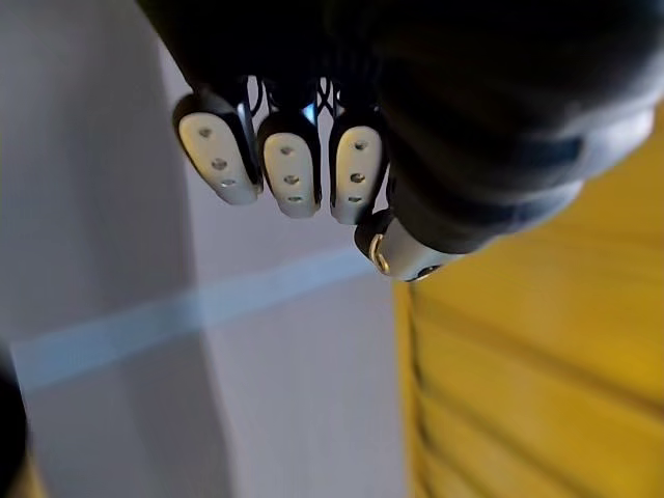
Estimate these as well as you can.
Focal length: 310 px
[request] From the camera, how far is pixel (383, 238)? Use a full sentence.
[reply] From where the picture was taken, pixel (383, 238) is about 4.1 inches away.
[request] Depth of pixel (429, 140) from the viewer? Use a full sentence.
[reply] The z-distance from the camera to pixel (429, 140) is 2.4 inches.
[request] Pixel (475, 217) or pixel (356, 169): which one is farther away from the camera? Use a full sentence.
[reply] Ranking pixel (475, 217) and pixel (356, 169) by depth, the farther comes out as pixel (356, 169).
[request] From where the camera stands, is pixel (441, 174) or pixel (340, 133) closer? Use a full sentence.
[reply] Looking at pixel (441, 174) and pixel (340, 133), the camera sits closer to pixel (441, 174).
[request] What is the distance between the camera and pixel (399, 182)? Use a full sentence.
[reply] Looking through the camera, pixel (399, 182) is about 2.9 inches away.
